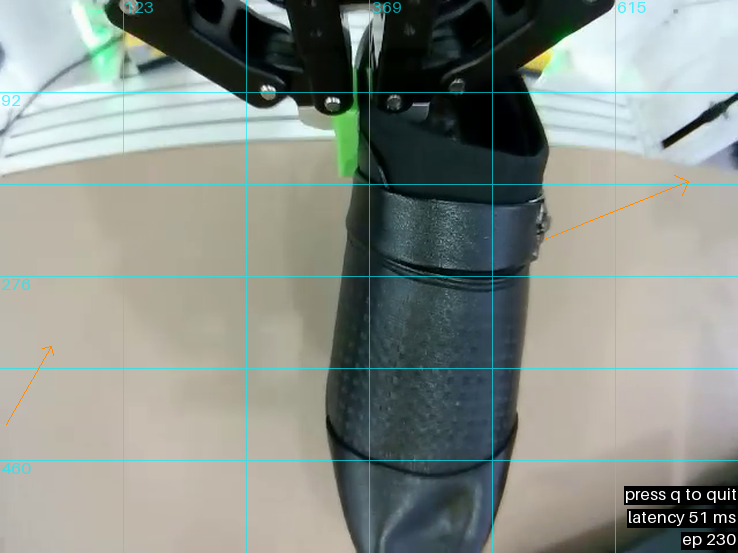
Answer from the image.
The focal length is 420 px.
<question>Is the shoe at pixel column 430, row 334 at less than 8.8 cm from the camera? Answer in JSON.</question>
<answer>{"value": false}</answer>
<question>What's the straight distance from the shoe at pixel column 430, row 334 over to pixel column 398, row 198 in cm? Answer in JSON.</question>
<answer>{"value_cm": 4.0}</answer>
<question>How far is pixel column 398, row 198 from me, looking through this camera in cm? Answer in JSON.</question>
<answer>{"value_cm": 11.3}</answer>
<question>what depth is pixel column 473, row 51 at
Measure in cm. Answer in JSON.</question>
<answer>{"value_cm": 8.8}</answer>
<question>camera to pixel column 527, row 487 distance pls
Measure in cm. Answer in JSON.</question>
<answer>{"value_cm": 27.8}</answer>
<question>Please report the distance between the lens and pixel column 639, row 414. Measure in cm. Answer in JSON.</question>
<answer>{"value_cm": 30.5}</answer>
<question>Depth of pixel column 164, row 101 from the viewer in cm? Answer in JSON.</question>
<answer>{"value_cm": 44.7}</answer>
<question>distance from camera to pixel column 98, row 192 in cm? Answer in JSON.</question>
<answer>{"value_cm": 28.1}</answer>
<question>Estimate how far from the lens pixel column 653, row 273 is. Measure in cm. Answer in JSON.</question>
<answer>{"value_cm": 33.8}</answer>
